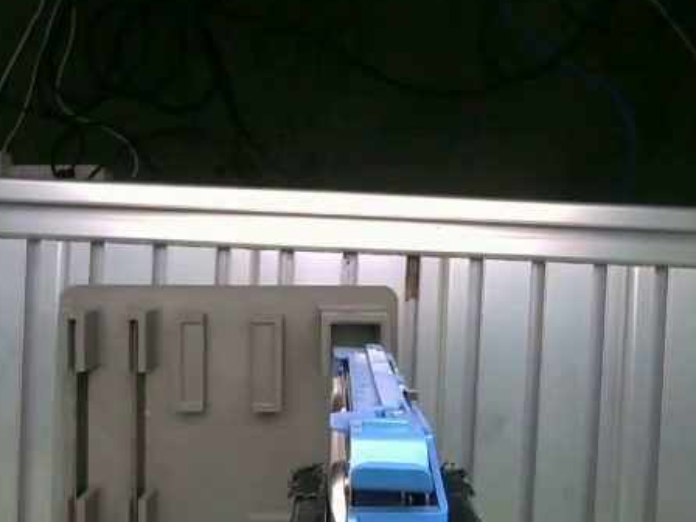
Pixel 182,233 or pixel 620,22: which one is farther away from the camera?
Pixel 620,22 is more distant.
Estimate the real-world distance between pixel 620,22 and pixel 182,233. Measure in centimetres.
About 117.8 centimeters apart.
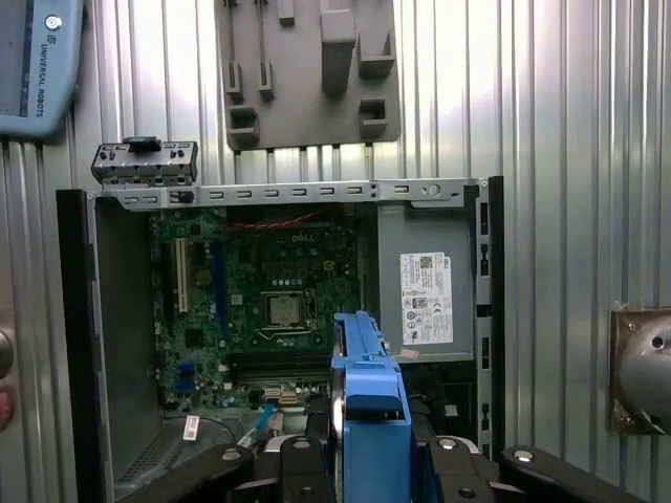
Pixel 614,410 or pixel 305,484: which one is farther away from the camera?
Pixel 614,410 is more distant.
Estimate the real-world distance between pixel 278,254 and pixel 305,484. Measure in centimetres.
About 40.0 centimeters apart.
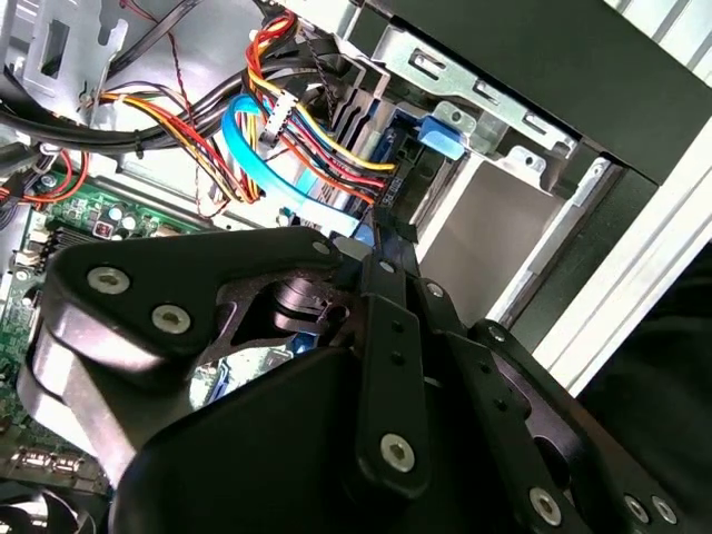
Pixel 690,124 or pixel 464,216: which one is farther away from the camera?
Pixel 464,216 is more distant.
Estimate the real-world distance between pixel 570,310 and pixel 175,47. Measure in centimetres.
About 39.4 centimeters apart.
